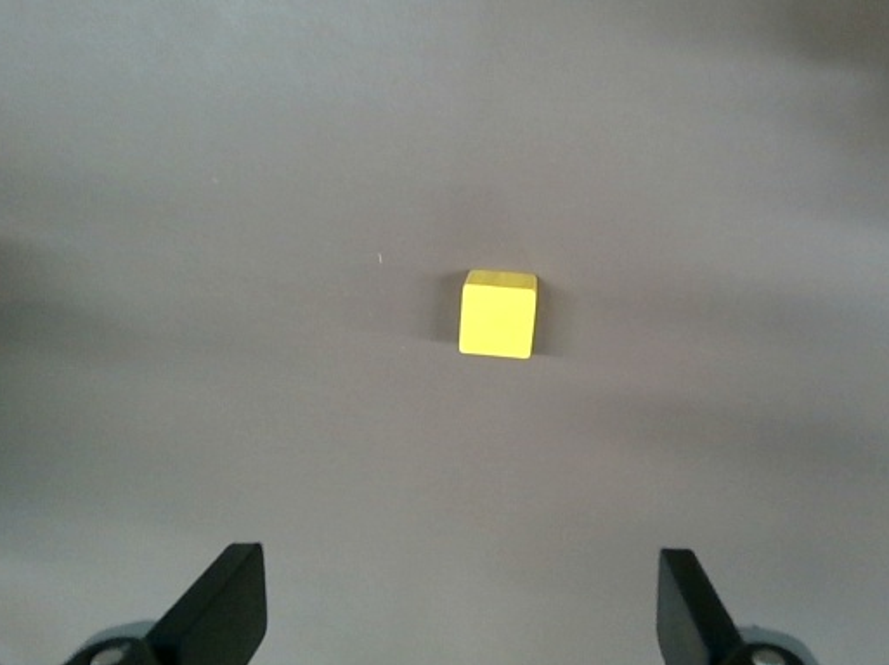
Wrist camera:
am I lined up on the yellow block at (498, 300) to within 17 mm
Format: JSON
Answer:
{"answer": false}
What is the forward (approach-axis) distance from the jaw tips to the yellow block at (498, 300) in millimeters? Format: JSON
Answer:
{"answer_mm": 291}
